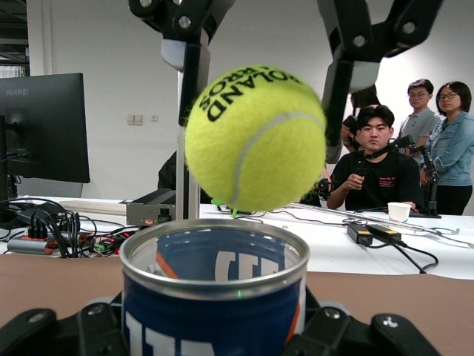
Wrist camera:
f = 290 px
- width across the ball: 2.6 inches
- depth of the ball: 4.8 inches
